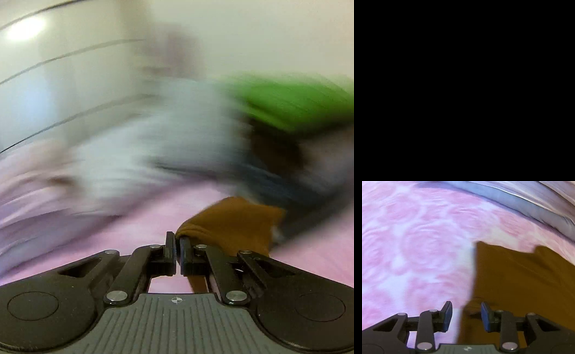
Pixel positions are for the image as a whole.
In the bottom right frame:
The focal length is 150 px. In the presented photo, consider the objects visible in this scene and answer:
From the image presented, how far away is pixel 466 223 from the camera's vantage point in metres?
0.339

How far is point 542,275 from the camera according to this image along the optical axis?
0.983 feet

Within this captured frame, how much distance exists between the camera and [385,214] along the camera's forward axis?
290 mm

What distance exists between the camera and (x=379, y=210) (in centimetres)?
29.4

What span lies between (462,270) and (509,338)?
7.63 inches

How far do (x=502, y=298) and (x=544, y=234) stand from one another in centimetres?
31.2

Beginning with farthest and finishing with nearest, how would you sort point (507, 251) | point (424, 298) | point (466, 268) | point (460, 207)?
point (460, 207)
point (507, 251)
point (466, 268)
point (424, 298)

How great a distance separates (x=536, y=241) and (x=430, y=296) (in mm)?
330

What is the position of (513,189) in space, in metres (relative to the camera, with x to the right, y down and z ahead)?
(0.140, -0.242, 0.392)

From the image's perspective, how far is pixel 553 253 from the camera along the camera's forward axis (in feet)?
1.165

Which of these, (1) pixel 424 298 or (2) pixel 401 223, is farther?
(2) pixel 401 223

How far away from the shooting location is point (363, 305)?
168 mm

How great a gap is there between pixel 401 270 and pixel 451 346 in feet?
0.637

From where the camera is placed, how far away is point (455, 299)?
219 millimetres

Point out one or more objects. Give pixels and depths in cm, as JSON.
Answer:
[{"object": "brown garment", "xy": [530, 285], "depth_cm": 27.3}, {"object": "pink rose-patterned bedspread", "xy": [384, 242], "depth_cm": 24.4}]

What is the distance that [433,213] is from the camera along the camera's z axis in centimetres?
33.3

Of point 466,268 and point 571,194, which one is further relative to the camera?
point 571,194

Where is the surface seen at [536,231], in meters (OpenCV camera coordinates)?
(0.215, -0.116, 0.417)
